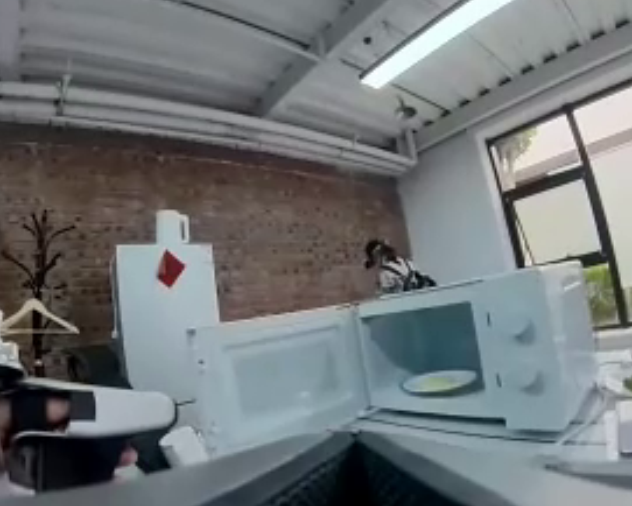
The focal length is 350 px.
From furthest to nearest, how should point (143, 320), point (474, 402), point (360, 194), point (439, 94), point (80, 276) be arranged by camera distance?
point (360, 194) → point (439, 94) → point (80, 276) → point (143, 320) → point (474, 402)

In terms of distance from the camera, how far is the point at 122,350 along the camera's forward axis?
60.90 inches

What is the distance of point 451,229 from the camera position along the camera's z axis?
3.29 m

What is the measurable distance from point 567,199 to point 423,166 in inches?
58.05

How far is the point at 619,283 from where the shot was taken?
221.5cm

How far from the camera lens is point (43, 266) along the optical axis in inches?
61.24

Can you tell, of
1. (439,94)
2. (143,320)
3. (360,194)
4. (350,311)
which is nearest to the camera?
(350,311)

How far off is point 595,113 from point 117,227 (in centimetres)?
375.1

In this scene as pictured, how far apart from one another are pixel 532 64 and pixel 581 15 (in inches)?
24.22

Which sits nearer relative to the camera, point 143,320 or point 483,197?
point 143,320

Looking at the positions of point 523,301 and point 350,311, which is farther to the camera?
point 350,311

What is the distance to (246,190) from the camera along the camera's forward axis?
2.75 meters

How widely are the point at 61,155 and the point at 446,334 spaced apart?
246.1 cm

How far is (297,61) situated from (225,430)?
7.940 ft

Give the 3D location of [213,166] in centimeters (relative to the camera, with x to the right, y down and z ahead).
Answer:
(-78.5, -65.5, 263.3)

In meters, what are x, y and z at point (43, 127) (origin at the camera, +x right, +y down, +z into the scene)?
(-1.796, -0.820, 1.973)

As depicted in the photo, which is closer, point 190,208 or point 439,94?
point 190,208

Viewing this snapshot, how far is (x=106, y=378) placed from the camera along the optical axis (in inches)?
45.42

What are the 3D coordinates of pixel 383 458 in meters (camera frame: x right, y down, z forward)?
(0.017, 0.054, 0.083)

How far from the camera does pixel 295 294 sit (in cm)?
279.0

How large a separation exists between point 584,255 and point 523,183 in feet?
2.78

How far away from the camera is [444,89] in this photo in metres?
2.79

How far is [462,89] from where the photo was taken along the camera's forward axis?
9.197 ft
